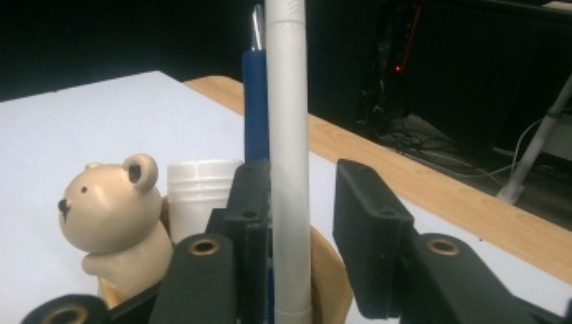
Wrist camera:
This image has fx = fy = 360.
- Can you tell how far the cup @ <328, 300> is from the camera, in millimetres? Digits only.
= 97
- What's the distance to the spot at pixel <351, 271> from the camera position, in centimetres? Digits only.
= 8.4
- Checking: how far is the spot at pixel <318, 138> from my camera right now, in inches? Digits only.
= 14.9
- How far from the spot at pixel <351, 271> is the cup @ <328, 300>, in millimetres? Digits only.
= 18
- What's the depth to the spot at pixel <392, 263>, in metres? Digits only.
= 0.073
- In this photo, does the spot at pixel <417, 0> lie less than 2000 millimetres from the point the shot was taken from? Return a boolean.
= True
